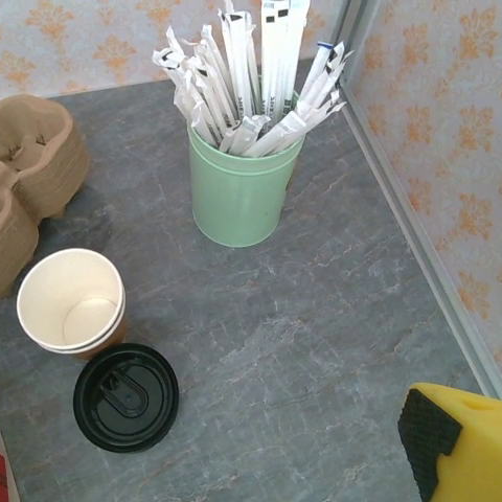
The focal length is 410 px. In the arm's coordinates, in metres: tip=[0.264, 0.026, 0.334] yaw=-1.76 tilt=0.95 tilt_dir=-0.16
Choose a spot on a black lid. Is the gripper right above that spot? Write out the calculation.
Black lid: at (126, 397)
Where the gripper would land: (211, 450)
Error right in the picture ≈ -0.075 m
Error up in the picture ≈ 0.042 m
Picture right, in the arm's axes = (cos(yaw), sin(yaw)) = (cos(-1.76), sin(-1.76)) = (-0.188, -0.982)
Picture up, in the arm's axes = (-sin(yaw), cos(yaw)) = (0.982, -0.188)
Move = error right * picture right + error up * picture up = -0.075 * (-0.188, -0.982) + 0.042 * (0.982, -0.188) = (0.055, 0.066) m
New position = tip + move = (0.264, 0.026) + (0.055, 0.066) = (0.319, 0.092) m
Distance to move = sqrt(0.055^2 + 0.066^2) = 0.086 m
Lined up (within 0.02 m)? 0.086 >= 0.02, so no
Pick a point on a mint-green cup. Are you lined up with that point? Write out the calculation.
Mint-green cup: at (244, 194)
Where the gripper would land: (211, 450)
Error right in the picture ≈ 0.035 m
Error up in the picture ≈ 0.213 m
Picture right, in the arm's axes = (cos(yaw), sin(yaw)) = (cos(-1.76), sin(-1.76)) = (-0.188, -0.982)
Picture up, in the arm's axes = (-sin(yaw), cos(yaw)) = (0.982, -0.188)
Move = error right * picture right + error up * picture up = 0.035 * (-0.188, -0.982) + 0.213 * (0.982, -0.188) = (0.203, -0.074) m
New position = tip + move = (0.264, 0.026) + (0.203, -0.074) = (0.467, -0.048) m
Distance to move = sqrt(0.203^2 + (-0.074)^2) = 0.216 m
Lined up (within 0.02 m)? 0.216 >= 0.02, so no
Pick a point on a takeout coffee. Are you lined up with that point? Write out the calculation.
Takeout coffee: at (71, 303)
Where the gripper would land: (211, 450)
Error right in the picture ≈ -0.140 m
Error up in the picture ≈ 0.134 m
Picture right, in the arm's axes = (cos(yaw), sin(yaw)) = (cos(-1.76), sin(-1.76)) = (-0.188, -0.982)
Picture up, in the arm's axes = (-sin(yaw), cos(yaw)) = (0.982, -0.188)
Move = error right * picture right + error up * picture up = -0.140 * (-0.188, -0.982) + 0.134 * (0.982, -0.188) = (0.158, 0.112) m
New position = tip + move = (0.264, 0.026) + (0.158, 0.112) = (0.422, 0.138) m
Distance to move = sqrt(0.158^2 + 0.112^2) = 0.194 m
Lined up (within 0.02 m)? 0.194 >= 0.02, so no
